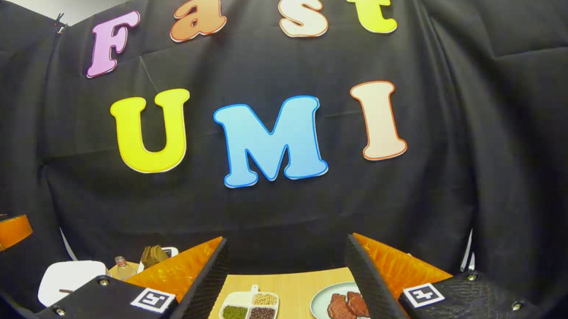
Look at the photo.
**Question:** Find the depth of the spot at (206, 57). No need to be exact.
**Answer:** Around 73 cm

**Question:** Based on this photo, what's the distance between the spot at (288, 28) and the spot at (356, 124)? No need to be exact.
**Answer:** Around 47 cm

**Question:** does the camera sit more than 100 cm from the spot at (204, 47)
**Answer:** No

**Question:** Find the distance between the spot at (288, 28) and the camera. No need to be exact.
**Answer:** Around 74 cm

